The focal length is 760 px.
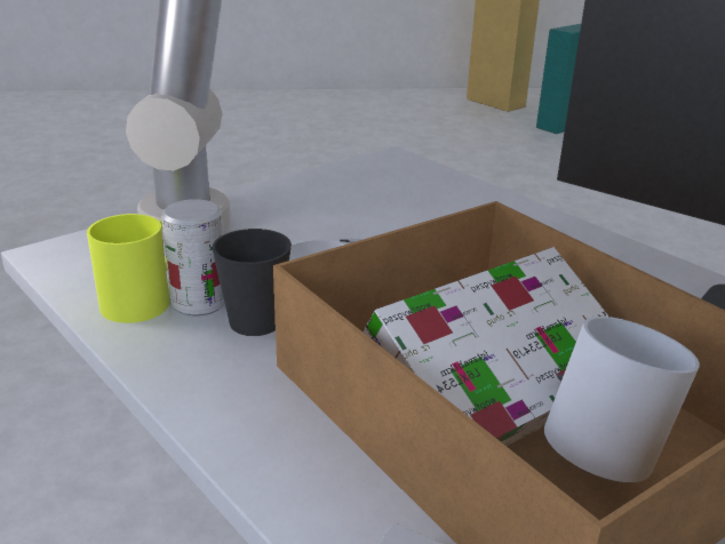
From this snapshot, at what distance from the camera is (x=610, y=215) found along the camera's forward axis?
2.68m

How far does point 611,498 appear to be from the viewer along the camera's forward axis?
638 mm

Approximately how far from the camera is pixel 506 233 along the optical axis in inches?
35.01

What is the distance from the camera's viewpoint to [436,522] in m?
0.61

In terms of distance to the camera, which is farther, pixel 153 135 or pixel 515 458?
pixel 153 135

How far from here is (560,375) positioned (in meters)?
0.67

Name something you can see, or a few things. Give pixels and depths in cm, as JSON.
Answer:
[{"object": "box", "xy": [493, 340], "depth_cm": 68.2}, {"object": "mug", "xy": [619, 398], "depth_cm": 56.7}, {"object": "cup", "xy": [249, 279], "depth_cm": 80.0}]

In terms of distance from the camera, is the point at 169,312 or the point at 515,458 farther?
the point at 169,312

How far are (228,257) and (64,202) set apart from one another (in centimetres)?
203.1

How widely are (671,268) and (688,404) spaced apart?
0.32 meters

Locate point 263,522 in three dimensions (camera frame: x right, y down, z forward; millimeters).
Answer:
(-80, 202, 609)

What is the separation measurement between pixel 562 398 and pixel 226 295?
1.261 ft

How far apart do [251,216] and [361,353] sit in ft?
1.76

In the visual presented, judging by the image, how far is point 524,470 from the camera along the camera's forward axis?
0.50m

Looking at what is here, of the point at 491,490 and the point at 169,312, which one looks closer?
the point at 491,490

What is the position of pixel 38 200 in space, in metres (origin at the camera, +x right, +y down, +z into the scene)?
(-1.144, -0.252, 2.675)

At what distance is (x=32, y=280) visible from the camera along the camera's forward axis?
0.94 meters

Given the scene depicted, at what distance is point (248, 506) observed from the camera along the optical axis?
624 mm
